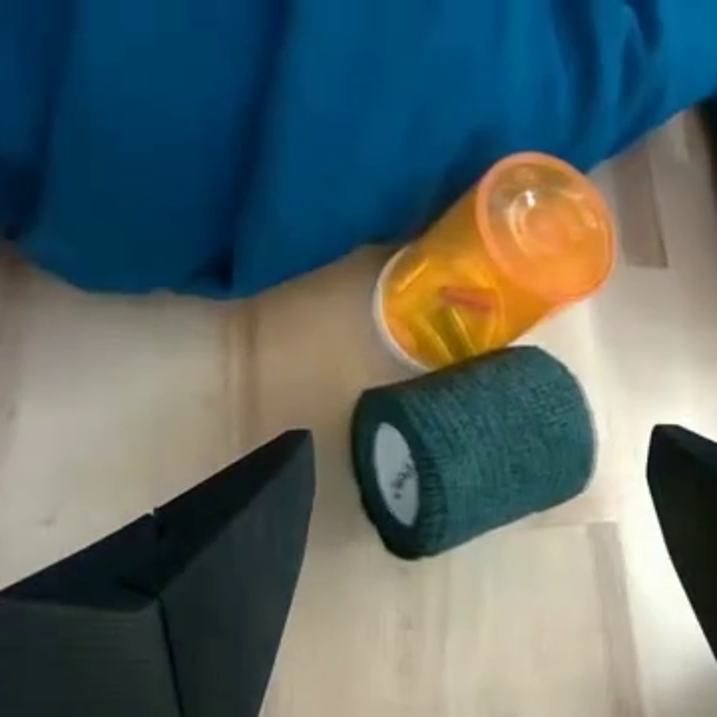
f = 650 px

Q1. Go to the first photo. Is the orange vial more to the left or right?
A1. Right

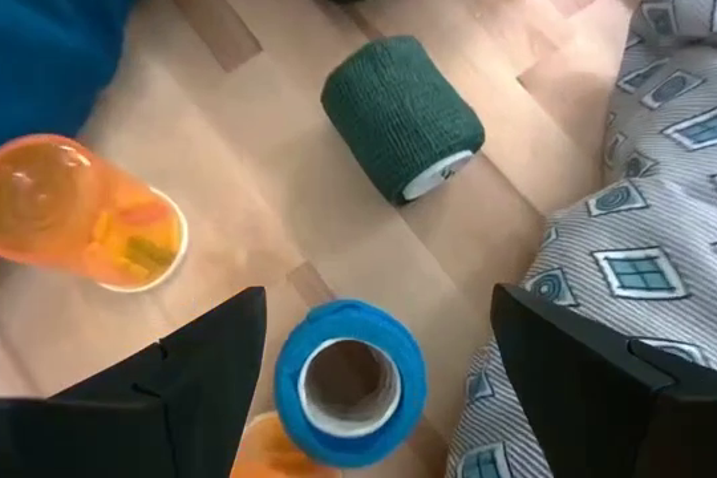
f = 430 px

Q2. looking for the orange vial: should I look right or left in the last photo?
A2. Left

